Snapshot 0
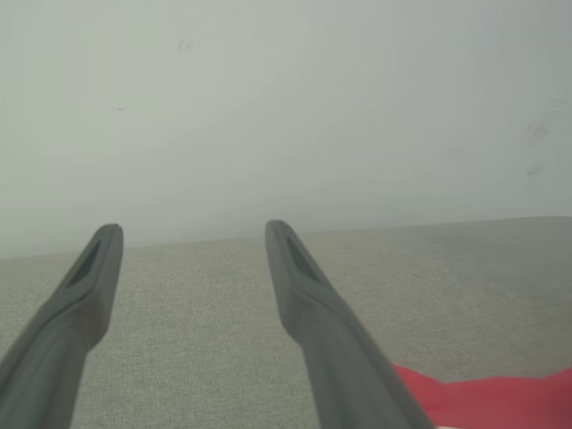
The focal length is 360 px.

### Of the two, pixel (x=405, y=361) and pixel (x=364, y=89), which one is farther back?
pixel (x=364, y=89)

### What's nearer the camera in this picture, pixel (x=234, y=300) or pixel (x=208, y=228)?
pixel (x=234, y=300)

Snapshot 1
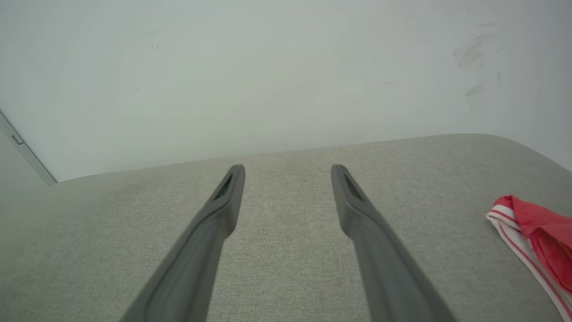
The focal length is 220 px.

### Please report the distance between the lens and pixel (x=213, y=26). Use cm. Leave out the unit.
49.9

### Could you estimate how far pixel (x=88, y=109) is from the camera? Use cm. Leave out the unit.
63.9

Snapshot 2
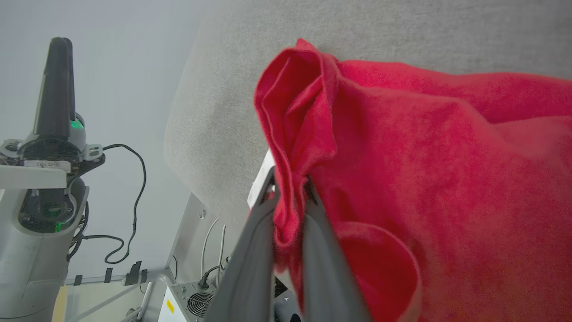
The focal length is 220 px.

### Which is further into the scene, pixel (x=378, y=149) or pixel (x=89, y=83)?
pixel (x=89, y=83)

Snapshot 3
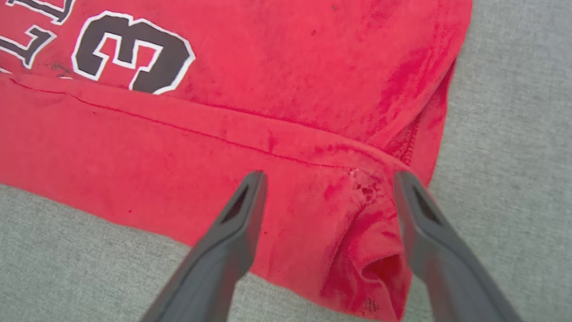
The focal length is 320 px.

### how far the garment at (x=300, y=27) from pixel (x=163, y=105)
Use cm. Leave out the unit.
8.7

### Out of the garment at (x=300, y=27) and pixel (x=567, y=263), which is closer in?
pixel (x=567, y=263)

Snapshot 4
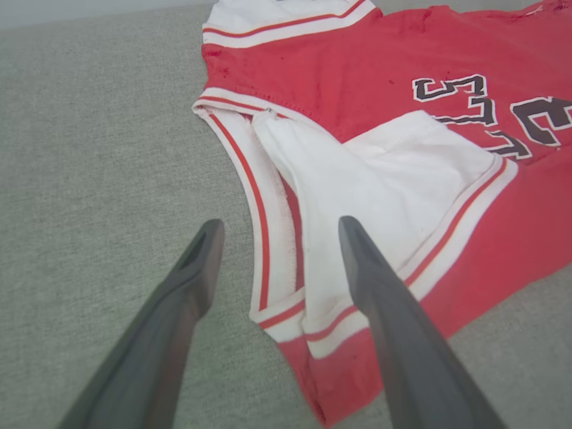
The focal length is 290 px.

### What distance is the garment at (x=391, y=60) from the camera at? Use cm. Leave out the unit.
23.9

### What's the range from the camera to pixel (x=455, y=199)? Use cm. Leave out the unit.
15.8

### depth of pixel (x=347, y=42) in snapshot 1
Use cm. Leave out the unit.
48.9

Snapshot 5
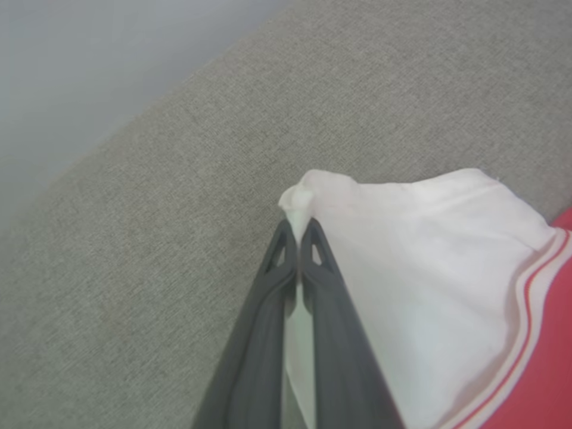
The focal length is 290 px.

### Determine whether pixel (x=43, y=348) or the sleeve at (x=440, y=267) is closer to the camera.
sleeve at (x=440, y=267)

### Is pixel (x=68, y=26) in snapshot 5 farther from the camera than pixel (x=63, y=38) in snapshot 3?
Yes

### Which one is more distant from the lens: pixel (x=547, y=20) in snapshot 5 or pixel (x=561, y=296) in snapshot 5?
pixel (x=547, y=20) in snapshot 5

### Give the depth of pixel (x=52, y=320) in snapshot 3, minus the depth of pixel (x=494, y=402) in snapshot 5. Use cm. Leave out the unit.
5.5

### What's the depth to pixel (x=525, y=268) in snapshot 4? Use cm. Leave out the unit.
15.8

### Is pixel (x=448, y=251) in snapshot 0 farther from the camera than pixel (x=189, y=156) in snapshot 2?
Yes

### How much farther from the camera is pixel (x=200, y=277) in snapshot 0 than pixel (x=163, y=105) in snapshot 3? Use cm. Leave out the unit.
21.7

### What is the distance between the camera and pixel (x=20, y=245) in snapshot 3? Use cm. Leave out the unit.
18.9

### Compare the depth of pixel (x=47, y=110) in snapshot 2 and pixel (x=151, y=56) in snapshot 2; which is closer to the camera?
pixel (x=47, y=110) in snapshot 2

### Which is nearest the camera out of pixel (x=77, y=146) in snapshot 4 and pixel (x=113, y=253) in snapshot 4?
pixel (x=113, y=253) in snapshot 4

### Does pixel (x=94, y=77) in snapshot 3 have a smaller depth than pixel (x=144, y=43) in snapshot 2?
Yes

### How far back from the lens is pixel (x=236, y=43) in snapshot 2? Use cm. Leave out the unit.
34.1

